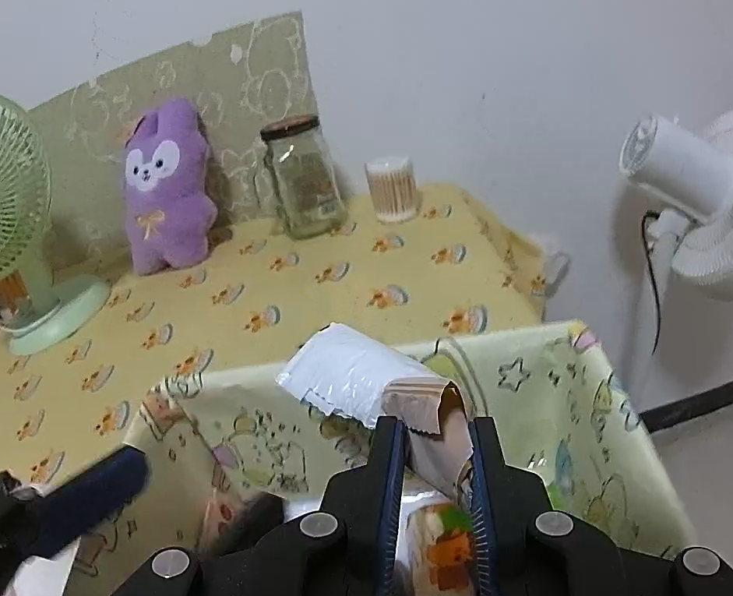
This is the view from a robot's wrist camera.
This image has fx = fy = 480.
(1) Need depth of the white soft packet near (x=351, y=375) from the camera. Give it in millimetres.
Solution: approx. 139 millimetres
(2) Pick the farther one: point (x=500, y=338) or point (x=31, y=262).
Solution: point (x=31, y=262)
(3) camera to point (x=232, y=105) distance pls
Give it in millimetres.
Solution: approx. 605 millimetres
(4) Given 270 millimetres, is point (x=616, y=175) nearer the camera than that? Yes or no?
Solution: no
